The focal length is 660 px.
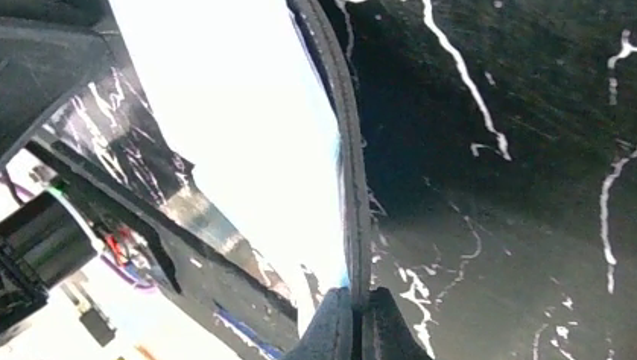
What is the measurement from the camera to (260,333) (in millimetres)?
405

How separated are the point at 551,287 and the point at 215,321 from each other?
13.14 inches

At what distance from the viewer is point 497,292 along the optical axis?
17.7cm

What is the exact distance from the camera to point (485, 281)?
0.178 meters

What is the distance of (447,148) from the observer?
15.3 centimetres

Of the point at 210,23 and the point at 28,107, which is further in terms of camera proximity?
the point at 28,107

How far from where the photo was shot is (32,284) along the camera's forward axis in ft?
1.537

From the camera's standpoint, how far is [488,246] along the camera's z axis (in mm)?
167

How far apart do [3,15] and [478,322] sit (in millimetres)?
173

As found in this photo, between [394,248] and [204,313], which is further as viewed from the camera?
[204,313]

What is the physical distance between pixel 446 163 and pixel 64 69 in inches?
5.24

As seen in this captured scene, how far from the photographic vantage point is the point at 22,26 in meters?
0.204

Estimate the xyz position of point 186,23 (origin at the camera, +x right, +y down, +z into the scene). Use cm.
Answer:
(-3.7, -4.4, 19.2)

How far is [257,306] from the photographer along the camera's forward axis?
374 millimetres

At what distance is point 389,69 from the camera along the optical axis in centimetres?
15.1

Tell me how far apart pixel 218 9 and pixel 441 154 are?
69 millimetres

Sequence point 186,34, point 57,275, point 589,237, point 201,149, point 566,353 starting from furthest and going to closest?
point 57,275, point 201,149, point 186,34, point 566,353, point 589,237

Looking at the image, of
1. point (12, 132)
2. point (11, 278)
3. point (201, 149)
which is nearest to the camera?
point (12, 132)

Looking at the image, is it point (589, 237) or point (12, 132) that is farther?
point (12, 132)

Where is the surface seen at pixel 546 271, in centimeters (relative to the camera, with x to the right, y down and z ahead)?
(5.5, 2.2, 15.5)

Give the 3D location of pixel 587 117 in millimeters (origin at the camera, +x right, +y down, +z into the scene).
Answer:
(49, -11, 118)

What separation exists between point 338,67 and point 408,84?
0.053 ft

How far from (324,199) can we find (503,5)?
93 millimetres
